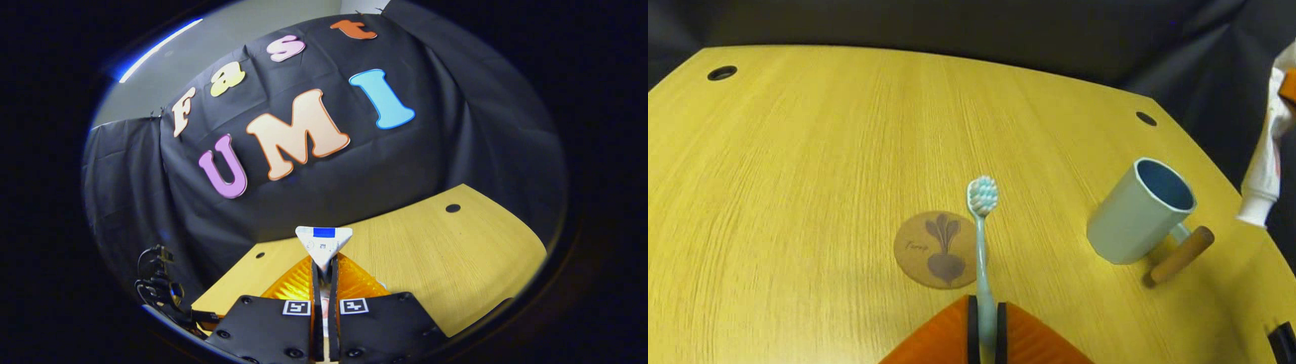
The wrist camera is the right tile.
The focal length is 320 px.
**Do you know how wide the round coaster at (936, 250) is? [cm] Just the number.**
6.9

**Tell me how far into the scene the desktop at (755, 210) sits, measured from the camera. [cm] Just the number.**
22.6

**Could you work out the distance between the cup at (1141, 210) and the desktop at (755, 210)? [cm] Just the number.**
34.5

